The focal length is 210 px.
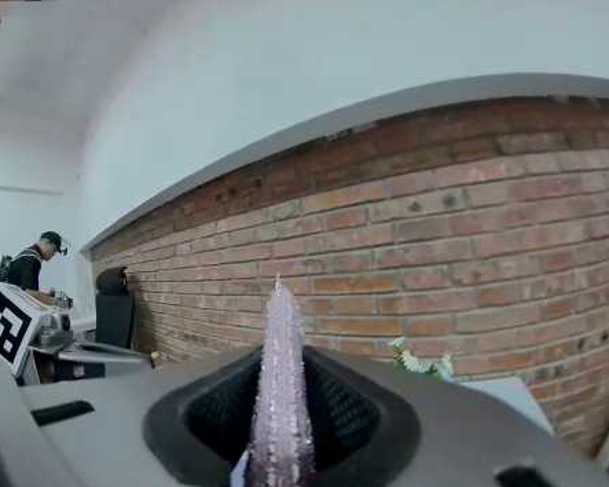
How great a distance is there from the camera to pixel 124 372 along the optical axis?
148mm

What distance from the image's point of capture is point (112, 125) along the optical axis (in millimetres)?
1070

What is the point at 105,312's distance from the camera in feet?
3.09

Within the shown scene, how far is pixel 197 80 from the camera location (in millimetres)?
613

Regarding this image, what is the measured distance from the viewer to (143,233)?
101.9 cm

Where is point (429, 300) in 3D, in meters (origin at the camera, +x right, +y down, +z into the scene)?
(0.303, 0.136, 0.460)

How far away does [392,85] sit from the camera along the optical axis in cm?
36.2

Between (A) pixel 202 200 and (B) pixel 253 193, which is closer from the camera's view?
(B) pixel 253 193

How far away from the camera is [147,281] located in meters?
1.00

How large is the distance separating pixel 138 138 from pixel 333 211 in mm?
1059

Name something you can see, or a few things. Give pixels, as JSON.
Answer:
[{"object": "glittery pink-silver scrubber", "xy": [281, 412]}]

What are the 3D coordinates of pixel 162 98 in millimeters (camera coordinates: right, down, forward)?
(-636, -676, 721)

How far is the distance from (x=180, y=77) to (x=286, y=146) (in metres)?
0.66

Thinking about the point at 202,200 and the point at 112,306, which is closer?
the point at 202,200

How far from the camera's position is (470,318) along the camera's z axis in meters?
0.42

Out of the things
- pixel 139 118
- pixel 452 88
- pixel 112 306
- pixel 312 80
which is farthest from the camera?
pixel 112 306

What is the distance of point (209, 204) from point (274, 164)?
0.32 m

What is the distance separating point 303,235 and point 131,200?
35.07 inches
